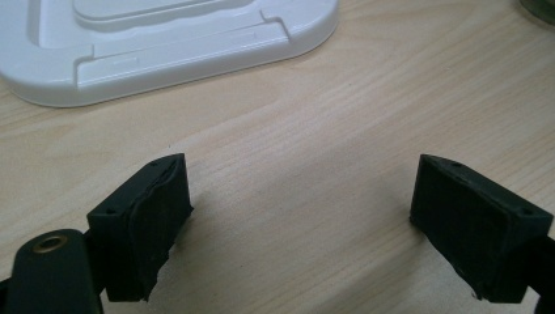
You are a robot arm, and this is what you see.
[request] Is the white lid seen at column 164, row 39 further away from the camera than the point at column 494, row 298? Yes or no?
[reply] Yes
